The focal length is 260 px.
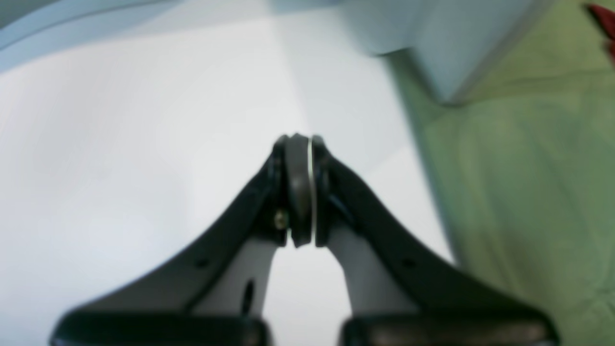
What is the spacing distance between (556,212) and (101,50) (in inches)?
22.53

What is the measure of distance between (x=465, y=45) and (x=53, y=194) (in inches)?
17.98

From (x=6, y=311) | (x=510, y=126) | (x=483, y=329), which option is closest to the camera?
(x=483, y=329)

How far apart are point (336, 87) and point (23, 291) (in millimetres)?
373

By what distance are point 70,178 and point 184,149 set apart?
0.118m

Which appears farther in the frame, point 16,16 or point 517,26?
point 16,16

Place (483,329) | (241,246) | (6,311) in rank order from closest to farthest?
(483,329) → (241,246) → (6,311)

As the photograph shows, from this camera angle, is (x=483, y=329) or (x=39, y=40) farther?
(x=39, y=40)

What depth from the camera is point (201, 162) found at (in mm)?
285

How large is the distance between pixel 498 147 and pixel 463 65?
0.101 m

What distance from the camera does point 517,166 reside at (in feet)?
0.948

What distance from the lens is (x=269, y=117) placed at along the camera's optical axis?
0.308m

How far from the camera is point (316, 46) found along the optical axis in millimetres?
354

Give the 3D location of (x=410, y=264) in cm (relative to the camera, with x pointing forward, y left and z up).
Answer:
(5.8, -2.2, -2.0)

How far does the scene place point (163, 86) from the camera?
0.323 m

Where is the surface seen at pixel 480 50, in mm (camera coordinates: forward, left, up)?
(266, -175, 125)

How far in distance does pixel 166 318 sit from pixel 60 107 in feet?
1.298

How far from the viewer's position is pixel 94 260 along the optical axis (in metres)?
0.242

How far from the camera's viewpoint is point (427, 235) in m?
0.259

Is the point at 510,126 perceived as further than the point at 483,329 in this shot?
Yes

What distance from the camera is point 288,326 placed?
0.226 metres

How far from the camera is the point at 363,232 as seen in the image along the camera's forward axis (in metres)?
0.068

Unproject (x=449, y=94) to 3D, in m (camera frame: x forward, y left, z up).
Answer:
(0.315, -0.170, 0.094)
